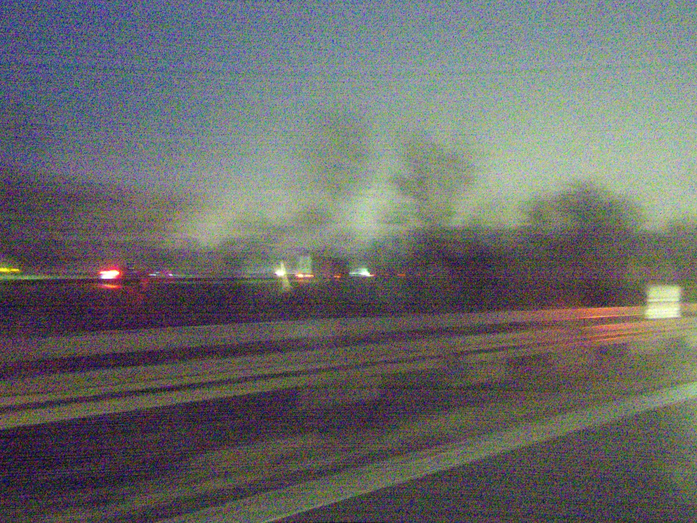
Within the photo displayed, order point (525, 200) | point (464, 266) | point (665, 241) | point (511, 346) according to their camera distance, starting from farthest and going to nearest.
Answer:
1. point (525, 200)
2. point (665, 241)
3. point (464, 266)
4. point (511, 346)

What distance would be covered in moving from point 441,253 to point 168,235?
362 inches

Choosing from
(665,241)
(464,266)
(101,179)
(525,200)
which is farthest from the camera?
(525,200)

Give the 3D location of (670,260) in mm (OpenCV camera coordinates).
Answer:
(15365, -21, 20420)

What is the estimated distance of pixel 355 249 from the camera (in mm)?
9666

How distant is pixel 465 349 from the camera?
4780 millimetres

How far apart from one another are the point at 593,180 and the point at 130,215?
90.6 ft

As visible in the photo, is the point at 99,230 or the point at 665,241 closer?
the point at 99,230

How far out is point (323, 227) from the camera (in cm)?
1018

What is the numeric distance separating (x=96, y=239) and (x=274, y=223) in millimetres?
4321

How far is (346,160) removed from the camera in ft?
31.6

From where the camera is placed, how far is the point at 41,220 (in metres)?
5.60

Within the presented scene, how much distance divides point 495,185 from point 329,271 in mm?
10589

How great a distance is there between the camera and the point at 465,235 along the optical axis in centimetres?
1353

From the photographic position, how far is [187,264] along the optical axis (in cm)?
1001

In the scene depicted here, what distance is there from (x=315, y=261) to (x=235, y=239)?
320 cm

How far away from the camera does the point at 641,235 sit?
23.3 m

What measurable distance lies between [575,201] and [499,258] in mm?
13863

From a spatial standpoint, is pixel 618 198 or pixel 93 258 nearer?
pixel 93 258

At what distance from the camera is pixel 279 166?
31.7 ft

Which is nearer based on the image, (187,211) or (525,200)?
(187,211)

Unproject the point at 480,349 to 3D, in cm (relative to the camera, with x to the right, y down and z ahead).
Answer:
(152, 97, 491)

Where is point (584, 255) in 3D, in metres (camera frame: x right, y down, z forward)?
(8.54, -0.22, 15.47)
